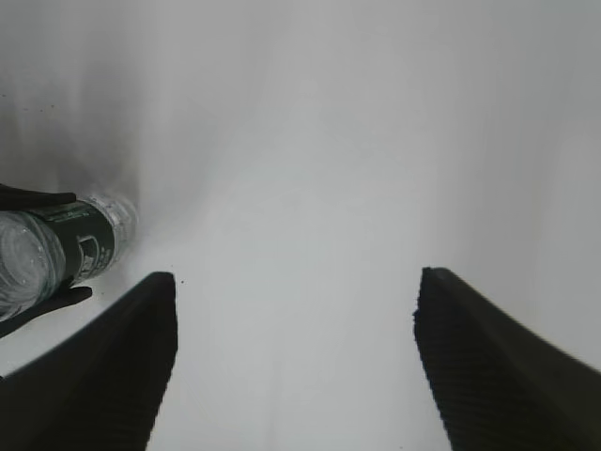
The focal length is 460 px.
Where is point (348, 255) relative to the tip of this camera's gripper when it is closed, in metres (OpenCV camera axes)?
(0.035, 0.009, 0.221)

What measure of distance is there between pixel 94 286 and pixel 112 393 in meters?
0.321

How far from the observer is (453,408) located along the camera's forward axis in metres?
0.100

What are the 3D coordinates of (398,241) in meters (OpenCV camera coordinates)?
(0.070, 0.024, 0.335)

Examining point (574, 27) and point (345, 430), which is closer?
point (574, 27)

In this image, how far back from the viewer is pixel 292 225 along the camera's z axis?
34.5cm

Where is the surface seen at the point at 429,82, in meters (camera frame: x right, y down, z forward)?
(0.088, -0.087, 0.321)

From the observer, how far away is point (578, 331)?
32.4 cm

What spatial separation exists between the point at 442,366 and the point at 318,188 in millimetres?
241

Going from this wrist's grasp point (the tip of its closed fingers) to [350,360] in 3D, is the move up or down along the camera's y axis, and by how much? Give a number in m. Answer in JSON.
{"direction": "down", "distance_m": 0.090}

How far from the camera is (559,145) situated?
1.028ft

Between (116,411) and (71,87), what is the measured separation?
33.0cm

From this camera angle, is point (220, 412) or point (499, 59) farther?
point (220, 412)

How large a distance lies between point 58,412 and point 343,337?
30.1 cm

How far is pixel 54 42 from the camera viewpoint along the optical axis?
350 millimetres

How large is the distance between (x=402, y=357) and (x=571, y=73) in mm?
229

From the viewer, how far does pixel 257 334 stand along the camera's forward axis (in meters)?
0.360

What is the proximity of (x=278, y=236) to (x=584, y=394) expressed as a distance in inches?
11.27

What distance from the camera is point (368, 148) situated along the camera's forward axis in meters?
0.331

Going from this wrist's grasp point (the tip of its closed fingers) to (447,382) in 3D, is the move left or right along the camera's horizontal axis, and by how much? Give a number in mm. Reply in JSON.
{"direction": "right", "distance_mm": 33}

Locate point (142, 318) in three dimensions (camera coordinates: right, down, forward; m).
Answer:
(-0.033, 0.023, 0.097)

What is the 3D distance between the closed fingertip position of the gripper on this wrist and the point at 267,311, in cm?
24.3

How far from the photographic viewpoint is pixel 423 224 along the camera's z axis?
1.087ft

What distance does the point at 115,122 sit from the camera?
13.90 inches
